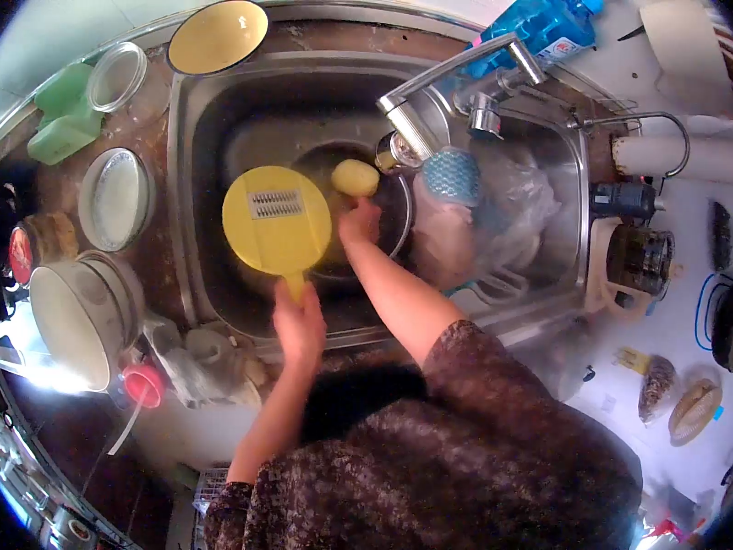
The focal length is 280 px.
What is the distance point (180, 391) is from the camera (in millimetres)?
303

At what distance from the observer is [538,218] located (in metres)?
0.459

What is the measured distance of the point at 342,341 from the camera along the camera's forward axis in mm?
403

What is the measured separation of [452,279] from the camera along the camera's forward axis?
434 millimetres

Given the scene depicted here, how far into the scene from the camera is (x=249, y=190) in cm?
35.4

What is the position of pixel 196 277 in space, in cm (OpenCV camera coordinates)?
(-22.5, 0.5, 32.4)

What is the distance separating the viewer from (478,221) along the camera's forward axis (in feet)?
1.618

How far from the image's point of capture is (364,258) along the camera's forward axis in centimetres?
38.8

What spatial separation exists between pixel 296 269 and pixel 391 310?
0.448 feet

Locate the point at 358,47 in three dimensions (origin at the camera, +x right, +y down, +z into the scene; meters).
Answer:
(-0.012, -0.326, 0.309)

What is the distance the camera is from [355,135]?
450 millimetres

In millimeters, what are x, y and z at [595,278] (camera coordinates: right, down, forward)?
(535, 16, 499)

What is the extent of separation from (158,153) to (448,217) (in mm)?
423

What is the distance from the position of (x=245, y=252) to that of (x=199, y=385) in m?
0.189

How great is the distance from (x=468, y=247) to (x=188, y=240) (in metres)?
0.407

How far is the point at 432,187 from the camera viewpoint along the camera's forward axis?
1.352ft
